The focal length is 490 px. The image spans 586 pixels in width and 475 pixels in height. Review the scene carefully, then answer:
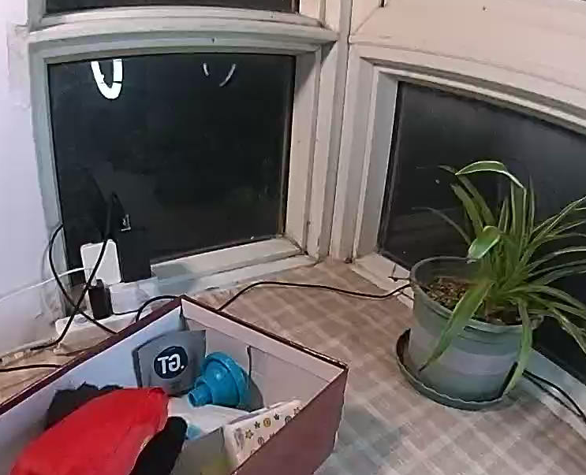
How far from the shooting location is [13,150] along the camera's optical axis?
1.518 feet

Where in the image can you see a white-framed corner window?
[334, 69]

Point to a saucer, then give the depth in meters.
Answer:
(457, 402), 0.488 meters

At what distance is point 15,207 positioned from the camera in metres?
0.483

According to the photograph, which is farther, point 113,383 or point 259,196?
point 259,196

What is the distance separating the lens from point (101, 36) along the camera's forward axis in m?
0.496

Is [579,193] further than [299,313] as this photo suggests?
No

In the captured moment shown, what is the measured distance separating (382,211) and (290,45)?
0.982ft

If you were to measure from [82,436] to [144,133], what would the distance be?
0.445m

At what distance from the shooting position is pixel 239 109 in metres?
0.692

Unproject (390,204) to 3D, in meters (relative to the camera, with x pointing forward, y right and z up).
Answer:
(0.770, 0.154, 0.057)

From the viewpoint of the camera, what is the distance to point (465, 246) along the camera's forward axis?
2.156 feet

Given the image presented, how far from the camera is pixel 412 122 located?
0.699 metres

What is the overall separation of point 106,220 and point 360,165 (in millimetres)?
376

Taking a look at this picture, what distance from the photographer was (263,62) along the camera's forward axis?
688 mm

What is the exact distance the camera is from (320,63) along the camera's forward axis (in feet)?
2.280

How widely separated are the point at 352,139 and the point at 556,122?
0.307m

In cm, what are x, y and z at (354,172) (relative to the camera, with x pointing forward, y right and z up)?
(74.4, 9.3, 10.3)

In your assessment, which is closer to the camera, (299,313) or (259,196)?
(299,313)
